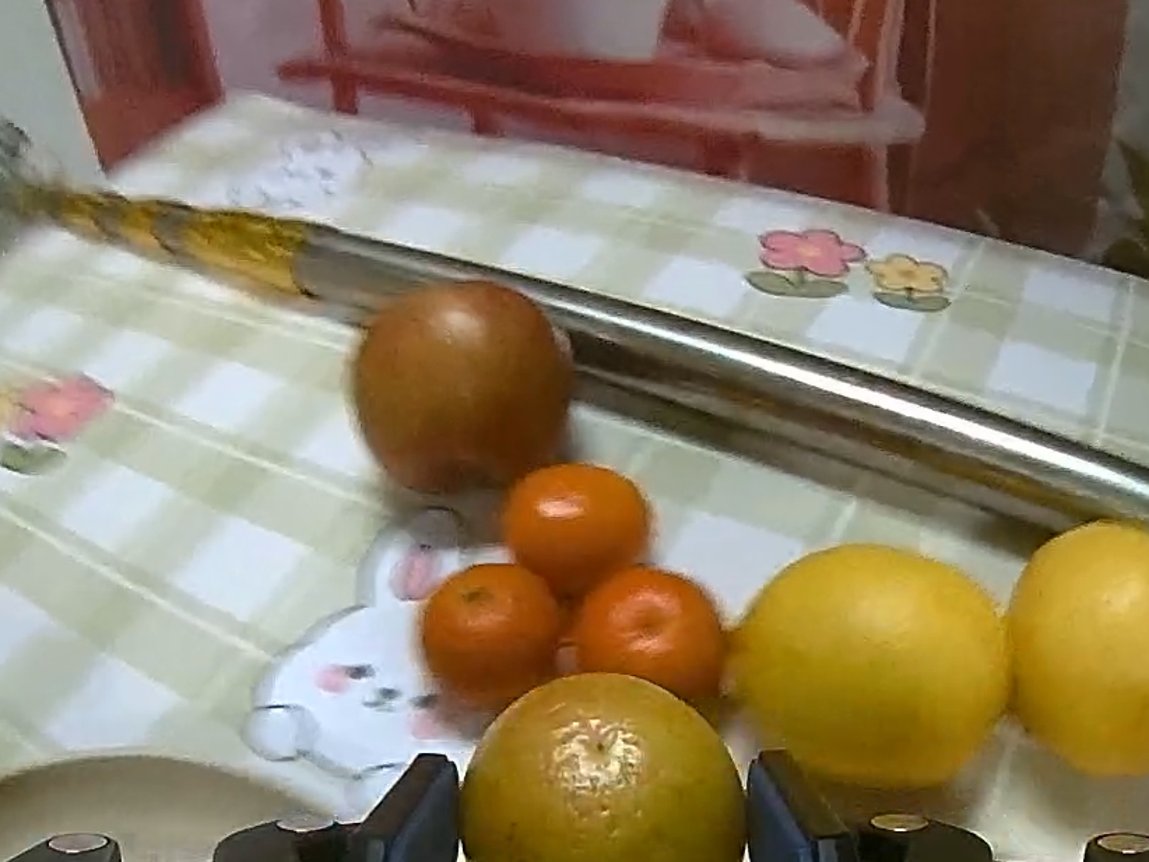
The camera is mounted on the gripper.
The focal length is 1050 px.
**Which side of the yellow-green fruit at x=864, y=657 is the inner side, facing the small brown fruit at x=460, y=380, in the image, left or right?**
left

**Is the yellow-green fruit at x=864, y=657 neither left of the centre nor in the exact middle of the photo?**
yes

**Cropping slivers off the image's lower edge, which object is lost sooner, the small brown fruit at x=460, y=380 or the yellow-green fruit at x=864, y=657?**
the yellow-green fruit

